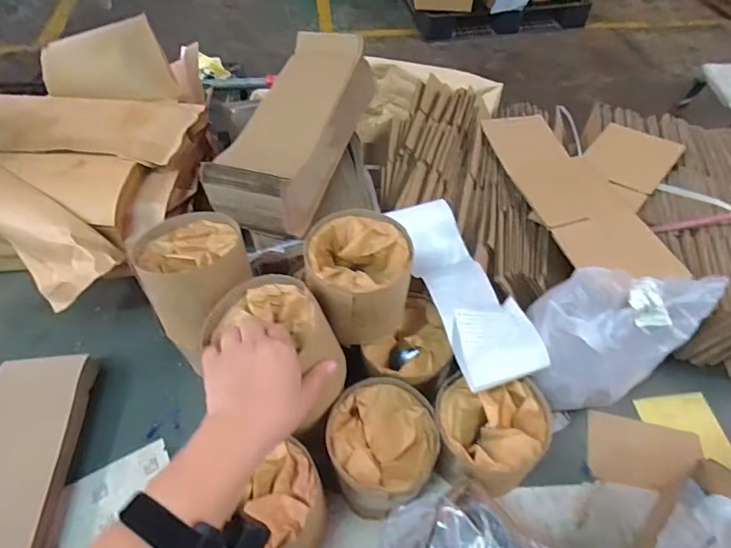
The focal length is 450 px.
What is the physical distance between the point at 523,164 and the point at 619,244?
0.198m

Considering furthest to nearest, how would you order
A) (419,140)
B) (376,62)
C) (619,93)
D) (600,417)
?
1. (619,93)
2. (376,62)
3. (419,140)
4. (600,417)

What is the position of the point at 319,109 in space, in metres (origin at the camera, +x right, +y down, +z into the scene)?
(-0.067, -0.240, 0.663)

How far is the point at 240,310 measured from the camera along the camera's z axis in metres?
0.459

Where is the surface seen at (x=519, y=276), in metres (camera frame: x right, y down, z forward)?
(0.205, 0.003, 0.606)

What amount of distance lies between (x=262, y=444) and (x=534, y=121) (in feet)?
2.177

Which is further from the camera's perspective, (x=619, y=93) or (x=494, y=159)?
(x=619, y=93)

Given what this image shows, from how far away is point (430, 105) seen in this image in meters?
0.873

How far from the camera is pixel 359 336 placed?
531 millimetres

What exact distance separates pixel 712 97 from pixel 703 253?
1.252 metres

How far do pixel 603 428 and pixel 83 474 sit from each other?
65.9 cm

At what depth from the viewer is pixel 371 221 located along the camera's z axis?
519 millimetres

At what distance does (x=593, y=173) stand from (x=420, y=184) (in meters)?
0.259

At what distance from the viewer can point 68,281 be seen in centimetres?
62.0

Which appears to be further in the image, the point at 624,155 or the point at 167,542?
the point at 624,155

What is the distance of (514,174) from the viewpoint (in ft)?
2.277

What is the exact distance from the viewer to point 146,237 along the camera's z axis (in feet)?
1.729

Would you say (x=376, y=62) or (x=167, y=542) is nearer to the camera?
(x=167, y=542)

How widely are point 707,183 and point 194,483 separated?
2.500 feet

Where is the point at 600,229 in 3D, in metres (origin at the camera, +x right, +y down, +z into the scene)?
(0.308, -0.059, 0.596)

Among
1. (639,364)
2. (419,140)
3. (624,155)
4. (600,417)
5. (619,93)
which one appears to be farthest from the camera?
(619,93)

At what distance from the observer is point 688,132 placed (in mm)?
730

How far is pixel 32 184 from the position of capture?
646 mm
